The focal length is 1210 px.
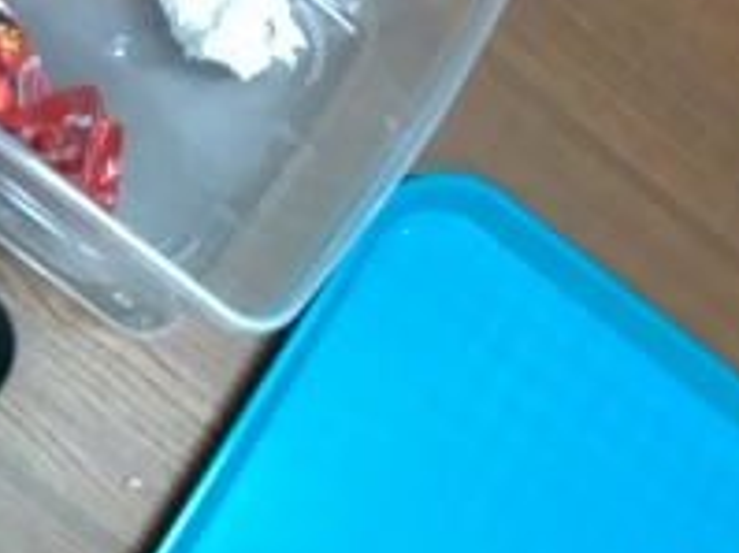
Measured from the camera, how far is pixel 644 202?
24.34 inches

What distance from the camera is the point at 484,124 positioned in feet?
1.910

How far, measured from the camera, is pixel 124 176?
49.3 centimetres

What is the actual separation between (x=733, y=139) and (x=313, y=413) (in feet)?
0.874

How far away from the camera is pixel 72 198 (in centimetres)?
39.0

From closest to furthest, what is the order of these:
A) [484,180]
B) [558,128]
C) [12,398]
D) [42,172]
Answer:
[42,172]
[12,398]
[484,180]
[558,128]

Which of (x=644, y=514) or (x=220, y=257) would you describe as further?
(x=644, y=514)

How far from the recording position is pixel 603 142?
61.2 centimetres

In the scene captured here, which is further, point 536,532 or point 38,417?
point 536,532

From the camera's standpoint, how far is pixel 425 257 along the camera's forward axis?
1.826ft

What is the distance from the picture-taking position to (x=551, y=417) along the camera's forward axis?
0.579 m

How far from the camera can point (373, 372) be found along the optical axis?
540 mm

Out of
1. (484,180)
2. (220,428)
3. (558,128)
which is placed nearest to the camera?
(220,428)

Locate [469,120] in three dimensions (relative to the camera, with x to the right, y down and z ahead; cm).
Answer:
(4.4, -7.2, 57.8)

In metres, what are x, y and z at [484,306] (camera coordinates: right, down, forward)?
(0.048, 0.013, 0.568)

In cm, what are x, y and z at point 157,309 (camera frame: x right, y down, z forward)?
(-8.5, 1.4, 48.2)

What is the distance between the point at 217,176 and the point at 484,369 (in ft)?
0.490

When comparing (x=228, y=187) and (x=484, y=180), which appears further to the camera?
(x=484, y=180)

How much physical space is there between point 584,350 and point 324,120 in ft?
0.542

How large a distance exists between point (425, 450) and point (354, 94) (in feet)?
0.515

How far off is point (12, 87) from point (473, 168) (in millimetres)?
223

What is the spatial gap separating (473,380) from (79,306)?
0.181m

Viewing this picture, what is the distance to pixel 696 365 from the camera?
0.604 m
